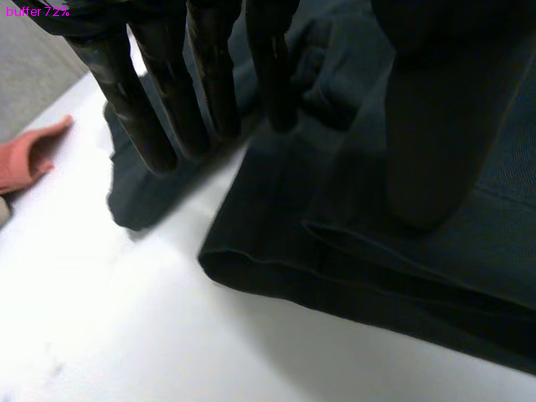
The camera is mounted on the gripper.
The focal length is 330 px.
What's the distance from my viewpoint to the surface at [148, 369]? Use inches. 6.5 inches.
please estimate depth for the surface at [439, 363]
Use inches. 4.9 inches.
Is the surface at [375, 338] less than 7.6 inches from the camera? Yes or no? Yes.
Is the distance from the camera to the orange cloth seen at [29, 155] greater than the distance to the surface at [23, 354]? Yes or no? Yes.
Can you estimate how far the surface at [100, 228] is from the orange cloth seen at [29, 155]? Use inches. 8.3 inches.
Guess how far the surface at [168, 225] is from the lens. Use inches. 8.9 inches.
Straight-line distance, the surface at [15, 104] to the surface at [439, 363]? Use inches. 29.9 inches.
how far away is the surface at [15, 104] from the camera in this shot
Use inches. 23.8 inches.
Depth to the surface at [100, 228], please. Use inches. 10.3 inches.
